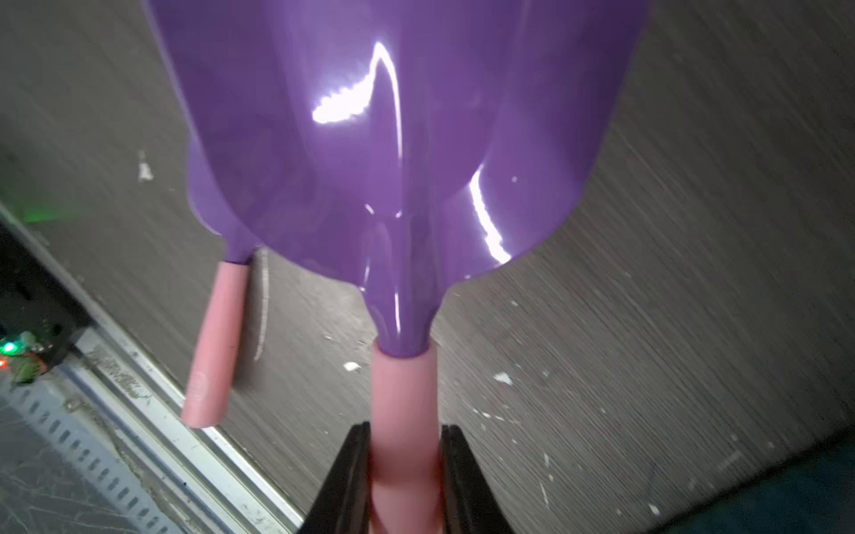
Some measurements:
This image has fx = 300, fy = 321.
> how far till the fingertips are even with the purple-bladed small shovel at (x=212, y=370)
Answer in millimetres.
Roughly 82 mm
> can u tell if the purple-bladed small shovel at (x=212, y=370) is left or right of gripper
Left
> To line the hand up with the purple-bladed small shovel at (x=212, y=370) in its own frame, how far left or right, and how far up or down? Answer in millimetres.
Left: 130 mm / down: 53 mm
